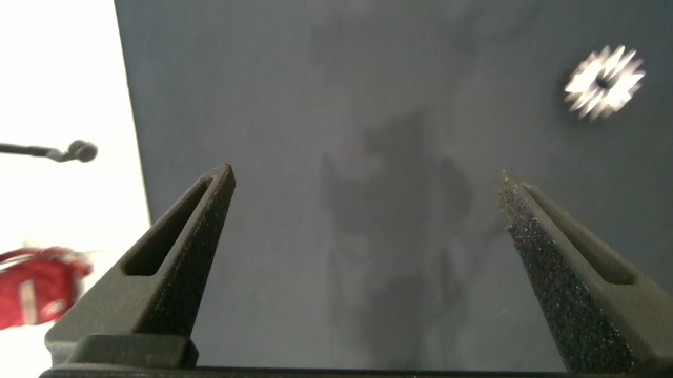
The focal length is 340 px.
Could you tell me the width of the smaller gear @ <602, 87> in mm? 41mm
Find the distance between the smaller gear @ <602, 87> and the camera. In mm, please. 239mm
